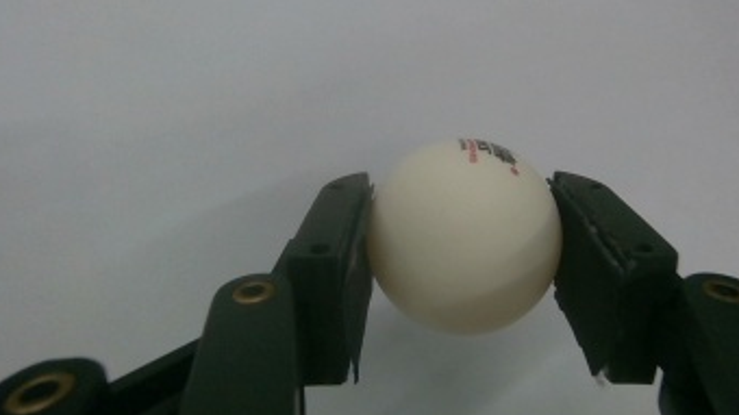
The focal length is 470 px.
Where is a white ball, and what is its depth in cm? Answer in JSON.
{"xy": [464, 231], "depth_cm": 7.3}
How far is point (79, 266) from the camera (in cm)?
13.4
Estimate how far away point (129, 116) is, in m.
0.162
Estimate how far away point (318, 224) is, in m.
0.077
